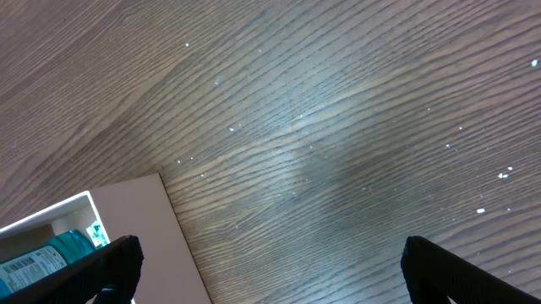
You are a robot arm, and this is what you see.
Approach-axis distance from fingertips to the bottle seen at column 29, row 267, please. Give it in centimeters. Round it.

approx. 14 centimeters

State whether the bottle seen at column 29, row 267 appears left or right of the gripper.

left

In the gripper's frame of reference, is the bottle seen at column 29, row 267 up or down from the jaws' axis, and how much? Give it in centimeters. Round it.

down 16 centimeters

